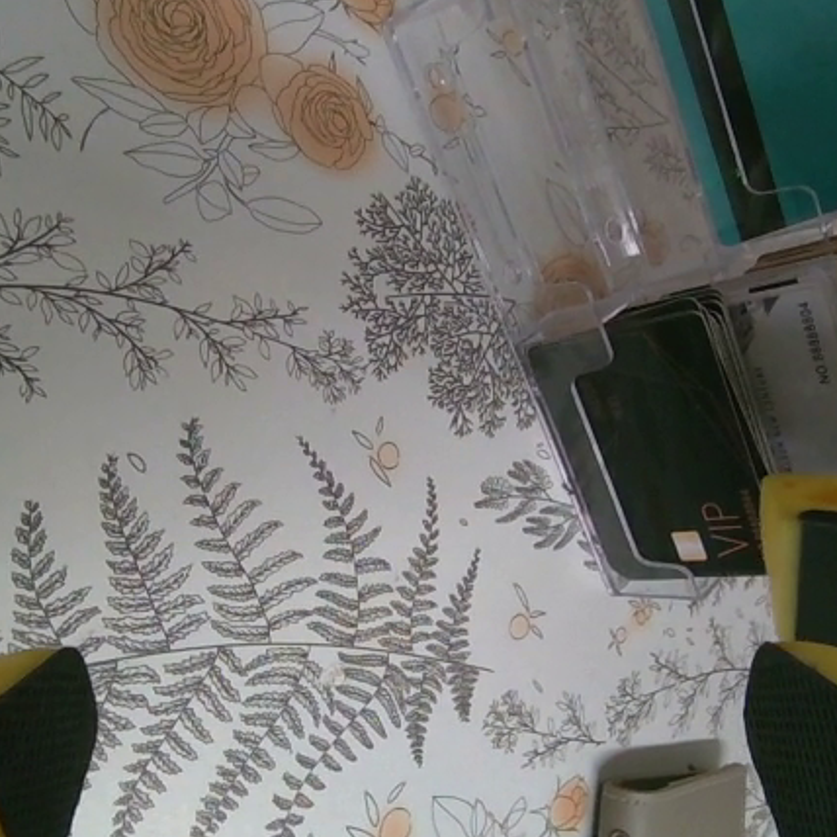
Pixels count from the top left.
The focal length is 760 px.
Q: gripper to the card holder at [681, 822] move?? left right up down fwd back
Options: right by 0.09 m, then down by 0.17 m, then forward by 0.10 m | left by 0.09 m, then up by 0.17 m, then forward by 0.10 m | right by 0.09 m, then up by 0.17 m, then forward by 0.10 m | left by 0.09 m, then down by 0.17 m, then forward by 0.10 m
A: right by 0.09 m, then down by 0.17 m, then forward by 0.10 m
